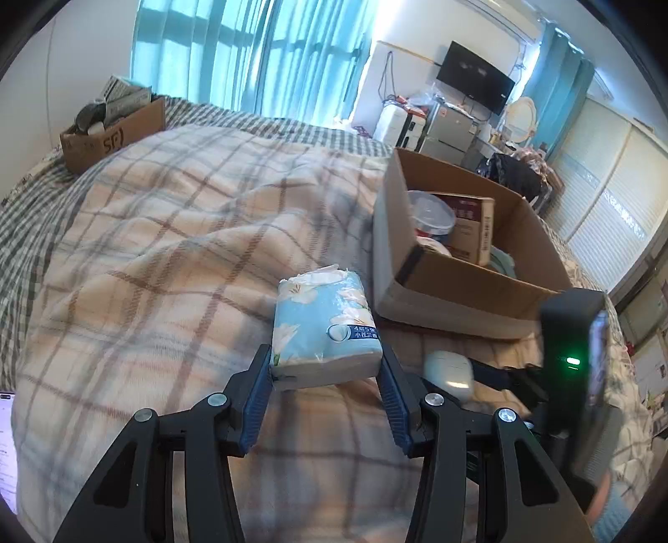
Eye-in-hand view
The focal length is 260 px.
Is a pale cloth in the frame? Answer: Yes.
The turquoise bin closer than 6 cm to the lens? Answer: There isn't a turquoise bin in this view.
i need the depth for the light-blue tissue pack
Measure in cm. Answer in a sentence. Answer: The distance between the camera and the light-blue tissue pack comes out to 11.3 cm.
